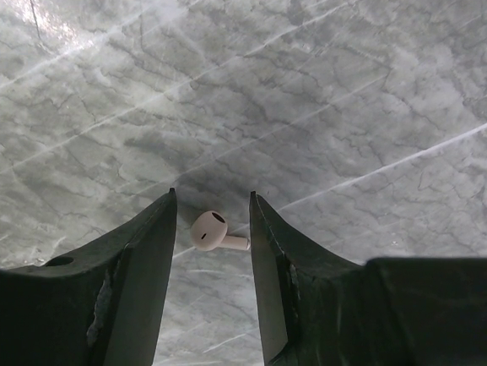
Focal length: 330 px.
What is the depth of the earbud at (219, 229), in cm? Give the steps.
True span ~ 1.6 cm
Opposite edges: (219, 214), (220, 246)
Span in the image = sqrt((220 - 219)**2 + (246 - 214)**2) = 32 px
Depth = focal length * true span / span in the image = 330 * 1.6 / 32 = 16.5 cm
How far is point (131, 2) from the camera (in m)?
0.114
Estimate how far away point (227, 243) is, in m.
0.164
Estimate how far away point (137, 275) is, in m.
0.086
